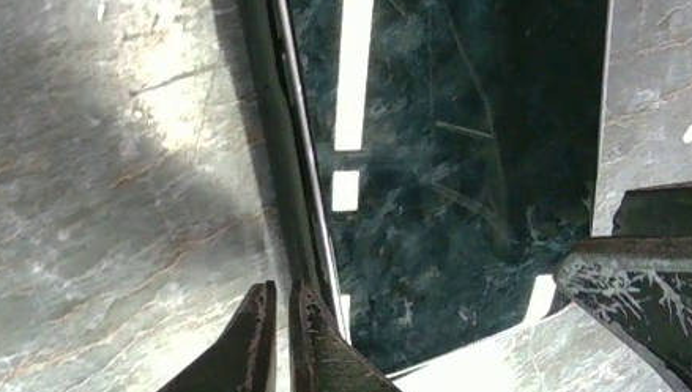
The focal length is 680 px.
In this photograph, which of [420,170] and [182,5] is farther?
[420,170]

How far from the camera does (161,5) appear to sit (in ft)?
0.405

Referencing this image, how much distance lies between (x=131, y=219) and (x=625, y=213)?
0.403ft

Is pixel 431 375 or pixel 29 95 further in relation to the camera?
pixel 431 375

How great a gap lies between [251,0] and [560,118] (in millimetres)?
77

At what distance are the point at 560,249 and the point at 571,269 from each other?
0.051 ft

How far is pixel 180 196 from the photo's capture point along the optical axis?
0.140m

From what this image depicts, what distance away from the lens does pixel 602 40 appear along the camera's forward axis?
158mm

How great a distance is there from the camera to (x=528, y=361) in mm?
226

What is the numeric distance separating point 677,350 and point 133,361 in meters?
0.118

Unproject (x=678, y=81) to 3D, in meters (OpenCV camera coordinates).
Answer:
(0.097, -0.034, 0.207)

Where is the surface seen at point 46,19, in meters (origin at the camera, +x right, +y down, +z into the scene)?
(-0.052, -0.031, 0.114)

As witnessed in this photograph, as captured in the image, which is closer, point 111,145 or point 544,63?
point 111,145

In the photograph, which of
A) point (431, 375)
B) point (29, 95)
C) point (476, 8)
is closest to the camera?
point (29, 95)

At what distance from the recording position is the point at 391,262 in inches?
6.05

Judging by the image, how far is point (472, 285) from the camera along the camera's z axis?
169mm

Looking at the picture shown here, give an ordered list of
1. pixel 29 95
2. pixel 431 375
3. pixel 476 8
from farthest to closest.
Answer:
pixel 431 375, pixel 476 8, pixel 29 95

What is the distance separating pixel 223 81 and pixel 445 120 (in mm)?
47

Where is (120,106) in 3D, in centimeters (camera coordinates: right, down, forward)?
(-4.3, -1.7, 12.7)

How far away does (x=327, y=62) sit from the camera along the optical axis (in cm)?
12.9

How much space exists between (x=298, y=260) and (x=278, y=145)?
0.030m

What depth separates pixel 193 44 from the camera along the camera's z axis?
0.129 meters

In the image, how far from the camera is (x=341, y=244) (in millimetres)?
146
